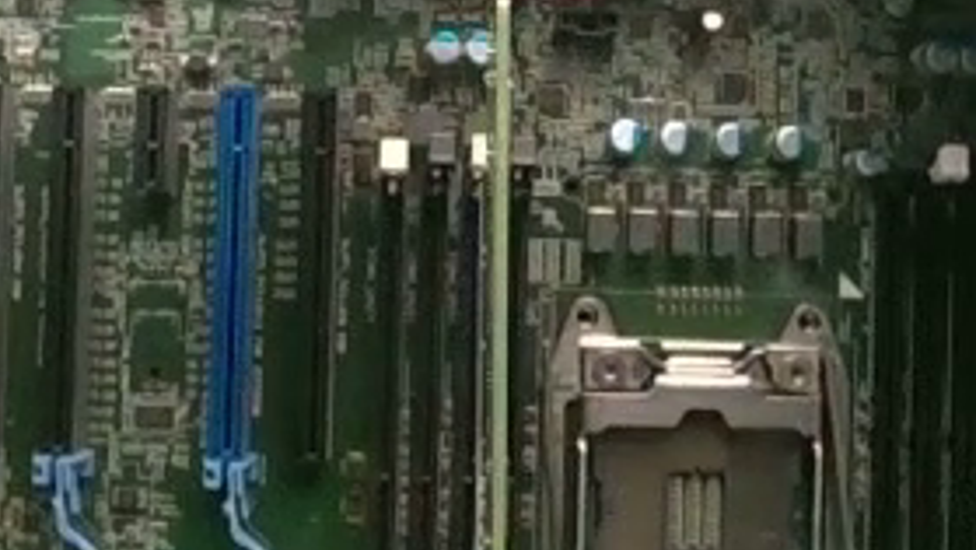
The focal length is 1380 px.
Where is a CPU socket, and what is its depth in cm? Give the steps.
Position in the image: (704, 520)
Endpoints: (557, 510), (850, 501)
Span in the image = sqrt((850 - 557)**2 + (510 - 501)**2) = 293 px
Real span ~ 7.4 cm
Depth = focal length * real span / span in the image = 1380 * 7.4 / 293 = 34.9 cm
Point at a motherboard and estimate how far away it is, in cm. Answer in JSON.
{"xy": [386, 334], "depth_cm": 34.5}
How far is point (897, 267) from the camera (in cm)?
34.7
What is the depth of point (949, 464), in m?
0.345
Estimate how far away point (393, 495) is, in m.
0.341
